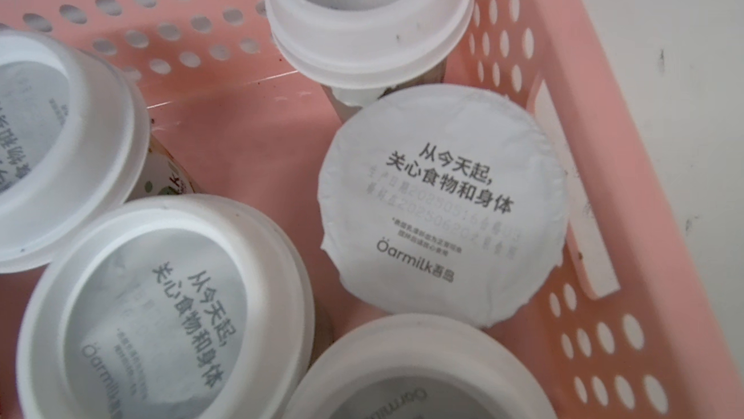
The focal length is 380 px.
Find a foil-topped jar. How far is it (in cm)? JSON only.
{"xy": [440, 201], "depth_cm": 11.1}
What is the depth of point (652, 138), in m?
0.192
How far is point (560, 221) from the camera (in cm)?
10.8
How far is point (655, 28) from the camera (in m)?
0.209
